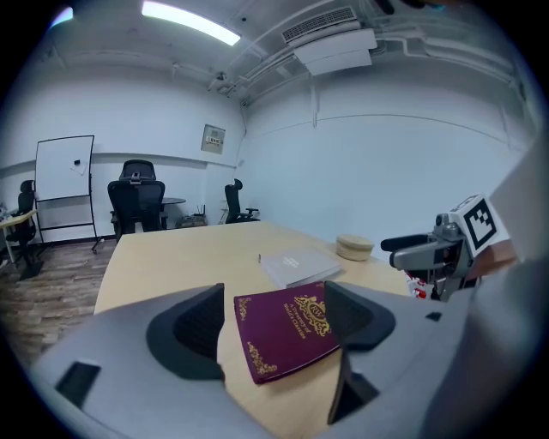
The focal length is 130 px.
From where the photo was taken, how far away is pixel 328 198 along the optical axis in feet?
5.104

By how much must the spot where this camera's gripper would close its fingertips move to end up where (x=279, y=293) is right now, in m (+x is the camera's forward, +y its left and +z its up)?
(0.145, -0.003, -0.104)

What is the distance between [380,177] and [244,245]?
148.8 centimetres

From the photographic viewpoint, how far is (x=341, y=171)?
4.586 feet

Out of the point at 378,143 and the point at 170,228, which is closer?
the point at 378,143

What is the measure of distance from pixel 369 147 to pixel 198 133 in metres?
2.758

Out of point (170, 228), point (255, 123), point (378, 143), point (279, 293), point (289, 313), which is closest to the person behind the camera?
point (289, 313)

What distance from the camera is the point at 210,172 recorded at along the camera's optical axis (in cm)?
243.0

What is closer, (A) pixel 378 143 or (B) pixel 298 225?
(A) pixel 378 143

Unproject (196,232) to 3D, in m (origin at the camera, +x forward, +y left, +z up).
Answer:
(0.625, 0.409, -0.067)

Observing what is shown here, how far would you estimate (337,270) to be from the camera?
0.432m

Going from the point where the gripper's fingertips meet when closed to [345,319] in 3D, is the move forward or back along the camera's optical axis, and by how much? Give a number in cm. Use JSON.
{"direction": "back", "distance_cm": 5.1}

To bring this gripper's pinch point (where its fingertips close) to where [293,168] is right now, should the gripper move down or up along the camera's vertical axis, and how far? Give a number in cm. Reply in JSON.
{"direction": "up", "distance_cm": 83.1}

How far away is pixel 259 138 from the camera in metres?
2.310

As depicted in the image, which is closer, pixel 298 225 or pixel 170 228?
pixel 298 225

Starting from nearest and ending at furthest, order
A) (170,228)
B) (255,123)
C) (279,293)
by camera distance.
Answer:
(279,293)
(170,228)
(255,123)

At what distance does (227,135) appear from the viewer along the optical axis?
7.870ft

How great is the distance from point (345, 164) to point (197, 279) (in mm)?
1705

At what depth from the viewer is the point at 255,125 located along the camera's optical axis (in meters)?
2.371

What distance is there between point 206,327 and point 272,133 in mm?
2595

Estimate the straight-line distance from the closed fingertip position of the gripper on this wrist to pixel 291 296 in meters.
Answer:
0.181

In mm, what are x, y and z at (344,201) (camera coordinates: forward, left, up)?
(1419, -833, 226)

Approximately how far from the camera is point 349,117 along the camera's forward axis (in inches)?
48.05

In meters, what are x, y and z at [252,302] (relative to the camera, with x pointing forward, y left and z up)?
(0.223, 0.041, -0.158)

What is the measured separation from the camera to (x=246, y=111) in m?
2.491

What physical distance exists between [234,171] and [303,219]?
197.6cm

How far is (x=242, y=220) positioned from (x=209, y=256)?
1775 millimetres
